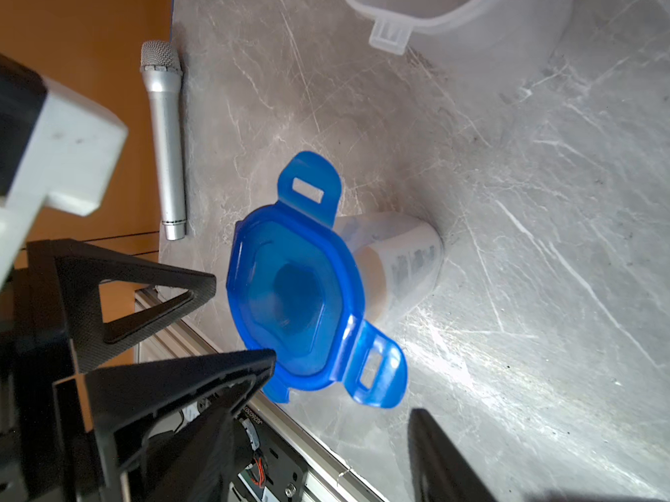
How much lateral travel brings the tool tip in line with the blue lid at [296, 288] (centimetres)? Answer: 1.2cm left, more or less.
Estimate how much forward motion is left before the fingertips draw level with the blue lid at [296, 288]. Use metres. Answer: About 0.065m.
